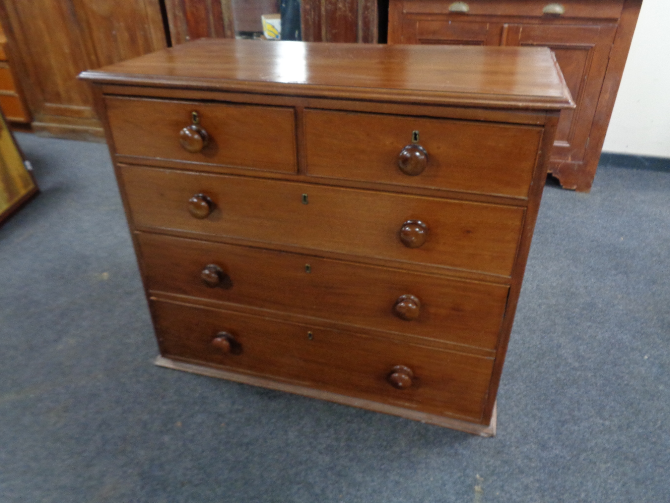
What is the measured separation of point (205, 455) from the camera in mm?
1274

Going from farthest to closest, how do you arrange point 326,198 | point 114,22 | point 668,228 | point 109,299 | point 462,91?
1. point 114,22
2. point 668,228
3. point 109,299
4. point 326,198
5. point 462,91

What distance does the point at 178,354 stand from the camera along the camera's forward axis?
1.52m

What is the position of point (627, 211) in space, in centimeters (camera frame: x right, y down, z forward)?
(139, -19, 236)

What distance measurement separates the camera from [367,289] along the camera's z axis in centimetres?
120

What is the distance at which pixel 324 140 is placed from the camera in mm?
1040

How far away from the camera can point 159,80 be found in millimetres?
1070

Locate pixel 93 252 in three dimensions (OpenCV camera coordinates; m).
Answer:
(-1.01, 0.00, 2.08)

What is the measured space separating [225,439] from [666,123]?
269cm

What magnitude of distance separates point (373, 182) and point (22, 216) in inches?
78.3

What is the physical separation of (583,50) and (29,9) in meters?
2.92

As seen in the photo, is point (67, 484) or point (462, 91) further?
point (67, 484)

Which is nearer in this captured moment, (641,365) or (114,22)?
(641,365)

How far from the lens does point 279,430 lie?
134 centimetres

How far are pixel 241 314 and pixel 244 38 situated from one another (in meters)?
1.57

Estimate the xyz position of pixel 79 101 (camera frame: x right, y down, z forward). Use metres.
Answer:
(-1.55, -0.91, 3.02)

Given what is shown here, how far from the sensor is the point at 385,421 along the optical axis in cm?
136

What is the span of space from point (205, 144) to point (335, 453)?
2.72 feet

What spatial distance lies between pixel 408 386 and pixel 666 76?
2.29 meters

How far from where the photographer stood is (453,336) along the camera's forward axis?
1.20 m

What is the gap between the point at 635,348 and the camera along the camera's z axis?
1594 mm

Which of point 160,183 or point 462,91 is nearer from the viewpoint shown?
point 462,91

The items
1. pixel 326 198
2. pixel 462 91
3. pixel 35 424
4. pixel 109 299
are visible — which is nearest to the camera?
pixel 462 91
